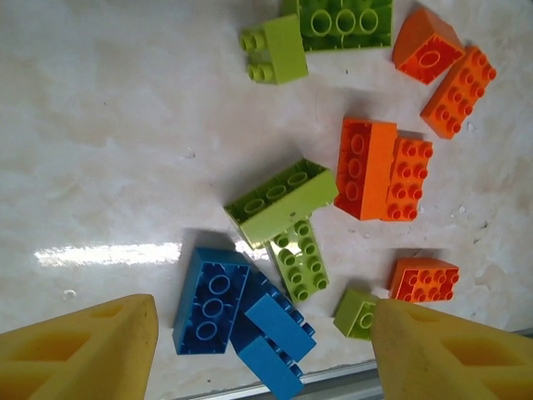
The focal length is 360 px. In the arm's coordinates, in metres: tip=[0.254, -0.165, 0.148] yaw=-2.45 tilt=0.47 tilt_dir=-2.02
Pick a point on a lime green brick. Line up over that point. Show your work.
Lime green brick: pixel (337, 19)
Spot straight below the gripper: (169, 184)
Offset right in the image ≈ 0.098 m
Offset up in the image ≈ 0.094 m
Image right, in the arm's axes = (cos(yaw), sin(yaw)) = (cos(-2.45), sin(-2.45)) = (-0.770, -0.638)
Image up, in the arm's axes = (-sin(yaw), cos(yaw)) = (0.638, -0.770)
Move = offset right · image right + offset up · image up = 0.098 · (-0.770, -0.638) + 0.094 · (0.638, -0.770) = (-0.015, -0.135) m
New position = tip + move = (0.254, -0.165) + (-0.015, -0.135) = (0.239, -0.300) m
Length of the move = √((-0.015)² + (-0.135)²) = 0.136 m
Lined up before the move (within 0.02 m)? 0.136 ≥ 0.02, so no
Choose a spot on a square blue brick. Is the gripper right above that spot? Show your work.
Square blue brick: pixel (217, 276)
Spot straight below the gripper: (169, 184)
Offset right in the image ≈ 0.020 m
Offset up in the image ≈ -0.053 m
Image right, in the arm's axes = (cos(yaw), sin(yaw)) = (cos(-2.45), sin(-2.45)) = (-0.770, -0.638)
Image up, in the arm's axes = (-sin(yaw), cos(yaw)) = (0.638, -0.770)
Move = offset right · image right + offset up · image up = 0.020 · (-0.770, -0.638) + (-0.053) · (0.638, -0.770) = (-0.049, 0.028) m
New position = tip + move = (0.254, -0.165) + (-0.049, 0.028) = (0.205, -0.137) m
Length of the move = √((-0.049)² + 0.028²) = 0.056 m
Lined up (within 0.02 m)? 0.056 ≥ 0.02, so no
